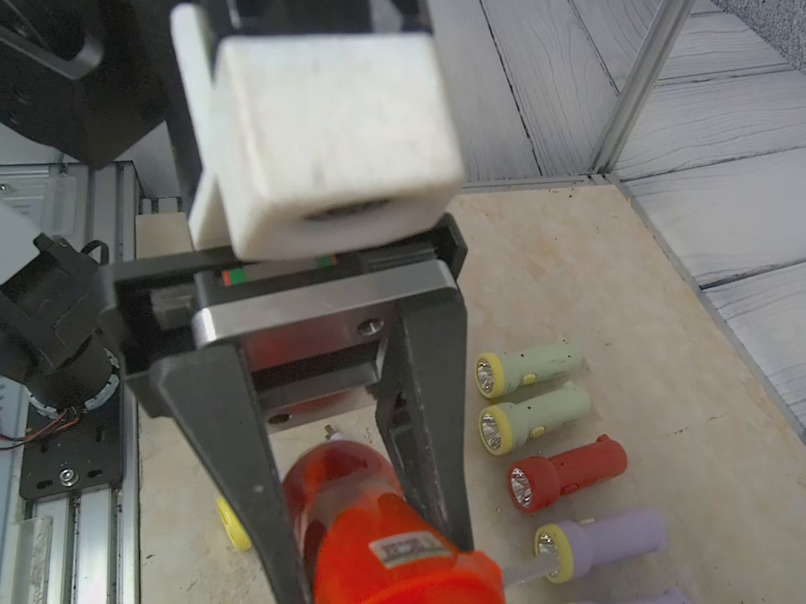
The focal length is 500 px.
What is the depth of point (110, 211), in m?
0.57
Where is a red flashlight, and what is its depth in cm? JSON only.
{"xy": [540, 478], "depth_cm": 45.7}
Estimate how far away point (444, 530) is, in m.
0.13
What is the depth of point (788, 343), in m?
0.62
